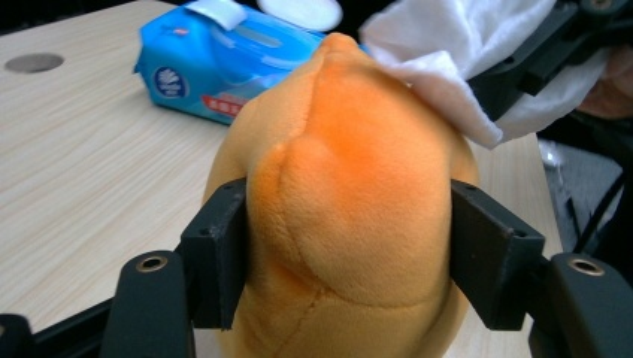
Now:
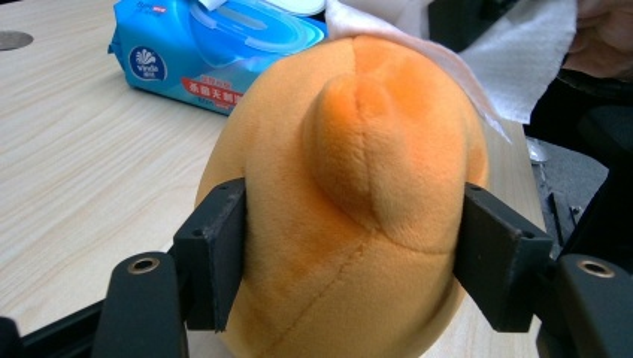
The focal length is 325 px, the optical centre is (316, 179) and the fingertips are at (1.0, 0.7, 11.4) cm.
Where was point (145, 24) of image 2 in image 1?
[168, 46]
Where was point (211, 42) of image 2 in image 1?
[229, 61]
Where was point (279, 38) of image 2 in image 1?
[295, 55]
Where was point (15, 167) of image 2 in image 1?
[53, 183]
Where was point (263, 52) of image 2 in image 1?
[279, 70]
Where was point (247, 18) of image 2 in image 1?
[263, 36]
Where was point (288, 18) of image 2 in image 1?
[303, 35]
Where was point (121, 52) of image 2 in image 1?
[146, 72]
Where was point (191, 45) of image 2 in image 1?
[211, 64]
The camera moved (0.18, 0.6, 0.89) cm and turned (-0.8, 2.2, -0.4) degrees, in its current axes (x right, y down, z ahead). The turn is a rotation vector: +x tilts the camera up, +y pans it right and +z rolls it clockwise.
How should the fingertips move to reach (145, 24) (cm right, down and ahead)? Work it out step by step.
In image 1: (168, 46)
Lens distortion: small
Without the rotation = (168, 46) rotated by (0.8, -2.2, 0.4) degrees = (153, 37)
Parallax in y = 37 - 24 = 13 px
Pixels from centre = 37 - 179 = -142 px
Depth = (focal length * move down - pixels from centre * move ahead) / parallax = (325 * 0.6 - (-142) * 0.89) / 13 = (195 - (-126.38)) / 13 = 321.38 / 13 = 24.7 cm
Right of the camera: about -13.1 cm
Down from the camera: about -11.9 cm
From the fingertips = (right, down, depth) - fingertips = (-13.1, -11.9, 24.7) - (1.0, 0.7, 11.4) = (-14.1, -12.6, 13.3) cm
Would the fingertips close on that exact spot? no
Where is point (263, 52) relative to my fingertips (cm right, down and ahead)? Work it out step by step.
In image 1: (279, 70)
Lens distortion: small
Without the rotation = (279, 70) rotated by (0.8, -2.2, 0.4) degrees = (267, 64)
Parallax in y = 64 - 52 = 12 px
Pixels from centre = 64 - 179 = -115 px
Depth = (focal length * move down - pixels from centre * move ahead) / parallax = (325 * 0.6 - (-115) * 0.89) / 12 = (195 - (-102.35)) / 12 = 297.35 / 12 = 24.8 cm
Right of the camera = (x - centre x) * depth / focal length = (263 - 316) * 24.8 / 325 = -4.0 cm
Down from the camera = (y - centre y) * depth / focal length = (52 - 179) * 24.8 / 325 = -9.7 cm
From the fingertips = (right, down, depth) - fingertips = (-4.0, -9.7, 24.8) - (1.0, 0.7, 11.4) = (-5.0, -10.4, 13.4) cm
Would the fingertips close on that exact spot? no
